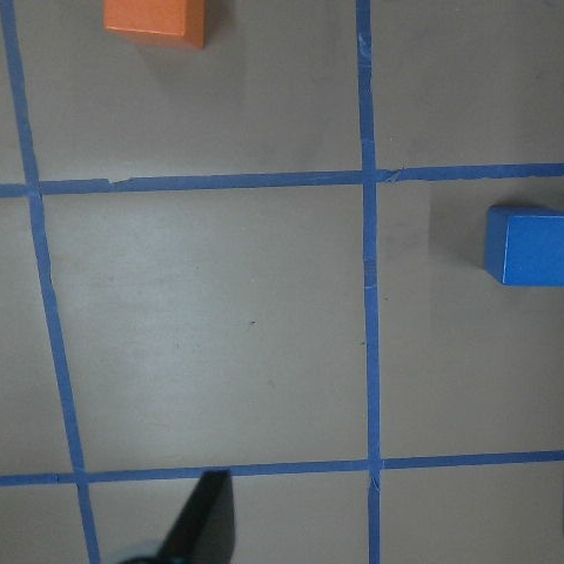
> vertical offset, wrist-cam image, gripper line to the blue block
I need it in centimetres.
6.2 cm up.
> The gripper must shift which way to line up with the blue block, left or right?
Right.
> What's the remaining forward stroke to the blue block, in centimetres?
21.6 cm.
